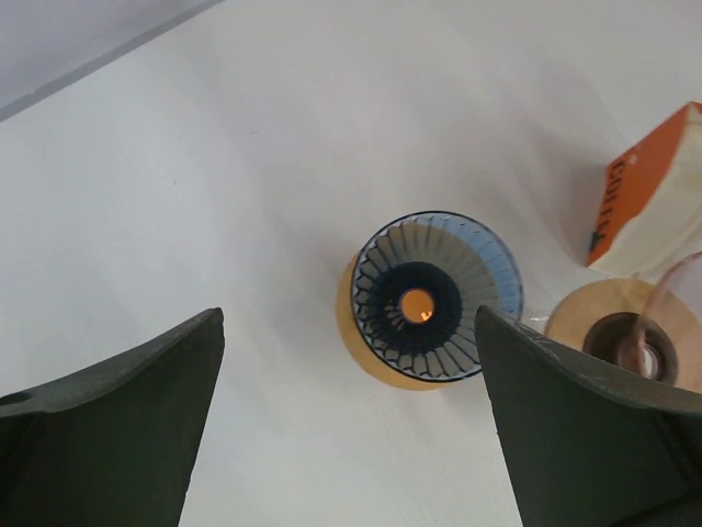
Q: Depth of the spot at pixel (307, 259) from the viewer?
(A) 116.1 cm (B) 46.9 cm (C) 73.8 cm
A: B
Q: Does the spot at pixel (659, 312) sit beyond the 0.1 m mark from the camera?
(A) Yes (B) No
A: A
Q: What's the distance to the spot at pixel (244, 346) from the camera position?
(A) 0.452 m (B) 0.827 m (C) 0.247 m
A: A
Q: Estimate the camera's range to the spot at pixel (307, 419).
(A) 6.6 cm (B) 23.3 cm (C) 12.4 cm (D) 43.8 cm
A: D
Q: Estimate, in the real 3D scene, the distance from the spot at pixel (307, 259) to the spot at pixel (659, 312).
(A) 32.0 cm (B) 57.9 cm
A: A
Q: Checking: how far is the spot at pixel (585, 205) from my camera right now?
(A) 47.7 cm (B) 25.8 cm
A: A
